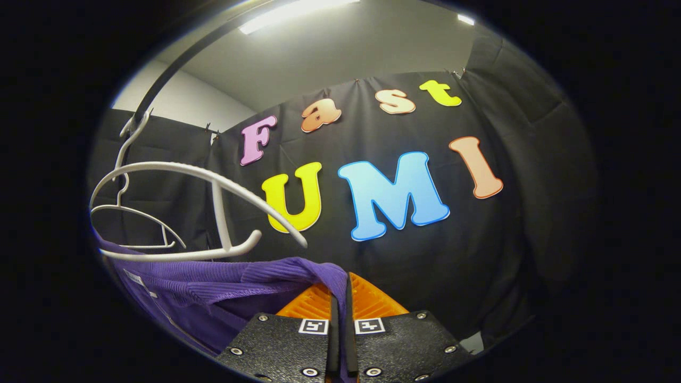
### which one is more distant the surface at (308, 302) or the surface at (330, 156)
The surface at (330, 156)

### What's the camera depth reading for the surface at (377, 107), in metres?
0.706 m

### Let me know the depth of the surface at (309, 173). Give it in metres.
0.706 m

